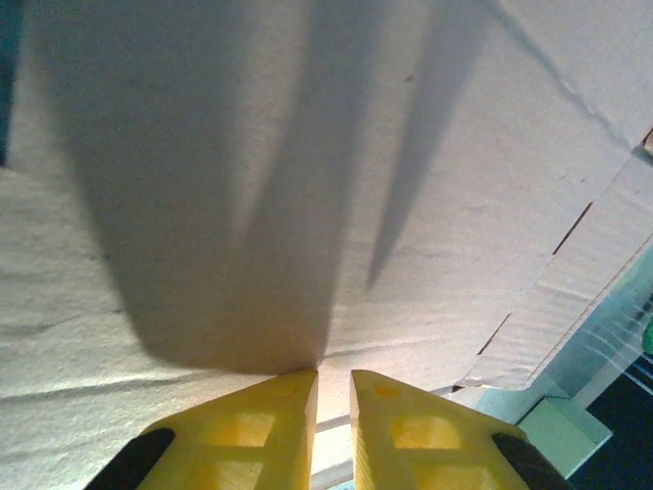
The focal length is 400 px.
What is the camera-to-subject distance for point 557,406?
0.987 ft

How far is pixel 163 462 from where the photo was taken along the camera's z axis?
0.181 feet

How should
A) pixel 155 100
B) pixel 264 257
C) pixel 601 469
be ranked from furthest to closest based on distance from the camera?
pixel 601 469 → pixel 264 257 → pixel 155 100

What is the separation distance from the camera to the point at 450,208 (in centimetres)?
8.5

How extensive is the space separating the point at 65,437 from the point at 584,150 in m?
0.130

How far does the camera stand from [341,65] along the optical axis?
0.175 ft

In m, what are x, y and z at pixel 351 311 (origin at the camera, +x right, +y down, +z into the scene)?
(0.005, 0.015, 0.087)

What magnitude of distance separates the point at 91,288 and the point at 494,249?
94 millimetres

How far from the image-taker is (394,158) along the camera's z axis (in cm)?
6.8

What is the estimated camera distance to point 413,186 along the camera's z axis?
7.5 cm

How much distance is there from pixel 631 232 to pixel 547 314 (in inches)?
1.91

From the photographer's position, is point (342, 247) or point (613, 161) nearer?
point (342, 247)

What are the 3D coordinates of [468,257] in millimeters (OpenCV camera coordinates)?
(37, 3, 102)

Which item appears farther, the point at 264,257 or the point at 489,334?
the point at 489,334

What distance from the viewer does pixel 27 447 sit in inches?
2.43

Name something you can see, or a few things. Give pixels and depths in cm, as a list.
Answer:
- cardboard [357, 204]: 7.0 cm

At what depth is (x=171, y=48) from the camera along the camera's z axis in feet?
0.136
